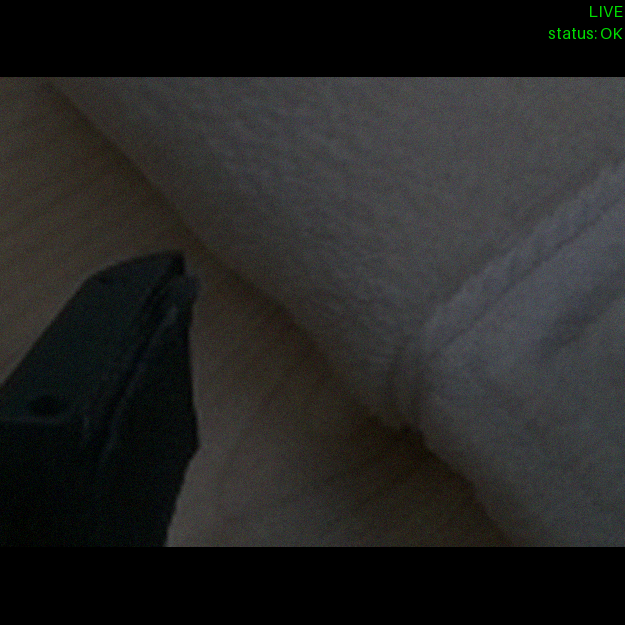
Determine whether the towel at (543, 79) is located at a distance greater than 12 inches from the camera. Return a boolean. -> False
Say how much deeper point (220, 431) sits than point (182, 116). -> 0.8 inches.
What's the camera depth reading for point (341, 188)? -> 4.9 inches.
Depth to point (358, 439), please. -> 6.0 inches.
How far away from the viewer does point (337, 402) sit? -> 6.1 inches.
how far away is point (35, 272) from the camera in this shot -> 6.5 inches.
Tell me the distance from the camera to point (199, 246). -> 6.7 inches.
